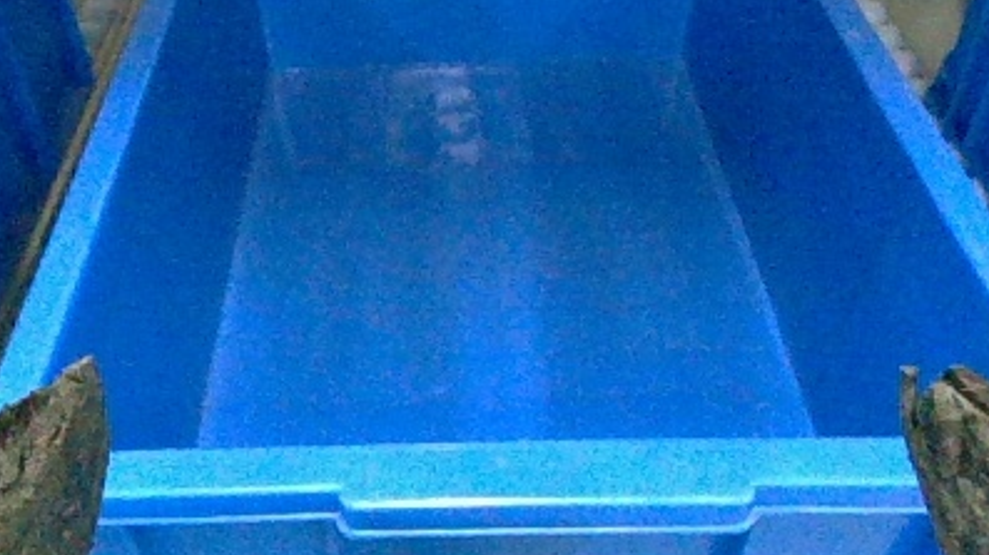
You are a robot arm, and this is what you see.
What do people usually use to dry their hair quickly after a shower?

A hair dryer

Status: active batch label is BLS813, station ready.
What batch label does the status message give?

BLS813

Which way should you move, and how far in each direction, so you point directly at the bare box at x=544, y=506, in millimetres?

right 28 mm, down 161 mm

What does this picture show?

It shows a view into an empty blue plastic bin, with the worn tips of a gripper at the lower left and right edges.

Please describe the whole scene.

A blue plastic bin with a lighter blue rim fills most of the view, and nothing is lying inside it. Two rough, brownish-grey gripper tips poke in at the bottom corners. More blue surfaces can be seen beyond the bin's sides at the upper left and upper right, and the picture is grainy.

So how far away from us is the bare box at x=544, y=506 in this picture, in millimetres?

294 mm

